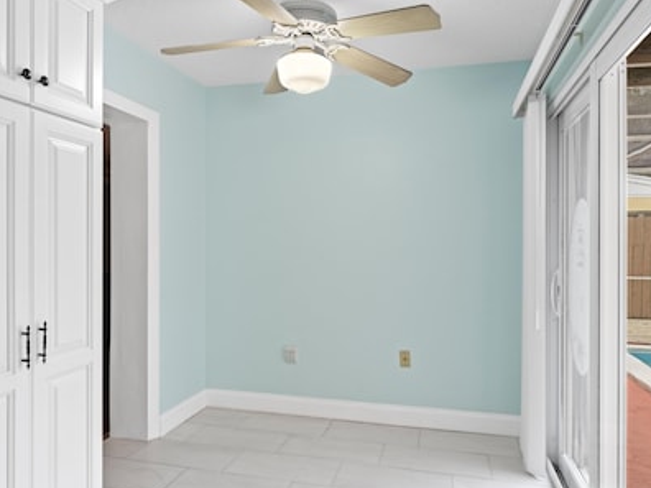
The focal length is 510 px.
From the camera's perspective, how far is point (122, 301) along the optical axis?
11.5 ft

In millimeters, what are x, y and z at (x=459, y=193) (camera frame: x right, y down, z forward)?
(957, -363, 3673)

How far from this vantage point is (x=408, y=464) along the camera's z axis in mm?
3109

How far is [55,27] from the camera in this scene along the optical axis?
1.71m

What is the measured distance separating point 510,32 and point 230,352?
3.02m

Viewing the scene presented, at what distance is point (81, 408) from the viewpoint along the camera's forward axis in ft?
6.12

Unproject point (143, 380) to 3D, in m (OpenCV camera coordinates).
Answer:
(-1.23, 0.93, 3.50)

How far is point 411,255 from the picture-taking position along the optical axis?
3.76 metres

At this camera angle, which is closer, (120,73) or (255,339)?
(120,73)

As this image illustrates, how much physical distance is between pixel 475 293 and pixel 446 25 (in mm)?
1789

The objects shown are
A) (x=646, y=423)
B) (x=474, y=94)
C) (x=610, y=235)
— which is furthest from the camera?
(x=474, y=94)

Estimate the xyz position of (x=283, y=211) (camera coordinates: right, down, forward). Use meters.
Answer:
(-0.33, -0.26, 4.01)

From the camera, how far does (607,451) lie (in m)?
1.97

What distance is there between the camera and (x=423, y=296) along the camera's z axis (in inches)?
147

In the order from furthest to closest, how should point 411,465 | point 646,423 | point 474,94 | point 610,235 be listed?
point 474,94 → point 411,465 → point 646,423 → point 610,235

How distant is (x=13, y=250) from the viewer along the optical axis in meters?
1.55

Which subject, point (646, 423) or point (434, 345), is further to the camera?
point (434, 345)

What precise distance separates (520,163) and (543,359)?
137cm

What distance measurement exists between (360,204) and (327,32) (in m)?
1.67

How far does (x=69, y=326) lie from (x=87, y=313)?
10 cm

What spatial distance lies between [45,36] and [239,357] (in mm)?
2921

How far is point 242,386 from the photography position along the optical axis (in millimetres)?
4109

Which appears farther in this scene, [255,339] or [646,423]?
[255,339]
